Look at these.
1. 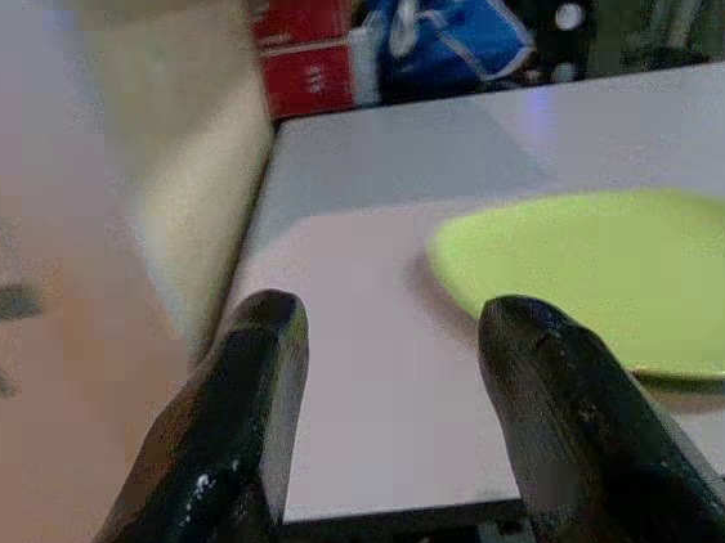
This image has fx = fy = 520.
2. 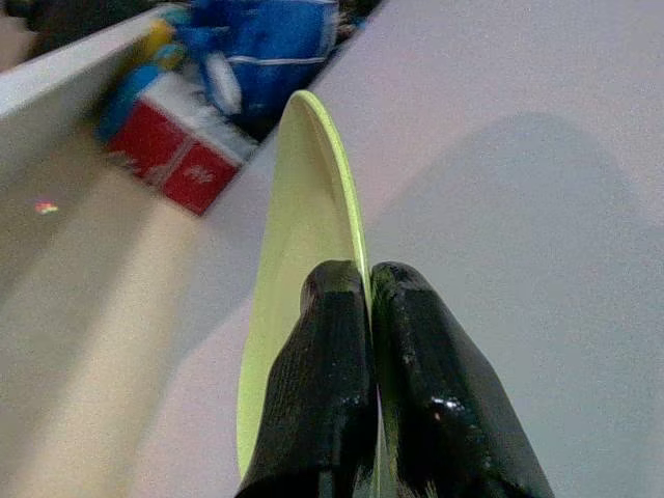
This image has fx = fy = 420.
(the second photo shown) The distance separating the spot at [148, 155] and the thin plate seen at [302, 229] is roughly 671 mm.
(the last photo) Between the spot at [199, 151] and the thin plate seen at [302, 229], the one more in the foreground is the thin plate seen at [302, 229].
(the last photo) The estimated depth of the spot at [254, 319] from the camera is 246 mm.
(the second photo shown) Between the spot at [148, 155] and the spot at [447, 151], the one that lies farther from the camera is the spot at [148, 155].
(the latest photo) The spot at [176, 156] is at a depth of 767 mm.
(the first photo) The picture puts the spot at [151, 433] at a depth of 64 mm.
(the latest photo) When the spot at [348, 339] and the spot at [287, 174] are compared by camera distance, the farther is the spot at [287, 174].
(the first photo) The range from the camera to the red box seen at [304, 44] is 800 mm.
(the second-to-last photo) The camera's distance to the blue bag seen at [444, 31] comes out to 840 mm.
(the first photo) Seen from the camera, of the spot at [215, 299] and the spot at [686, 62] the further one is the spot at [686, 62].
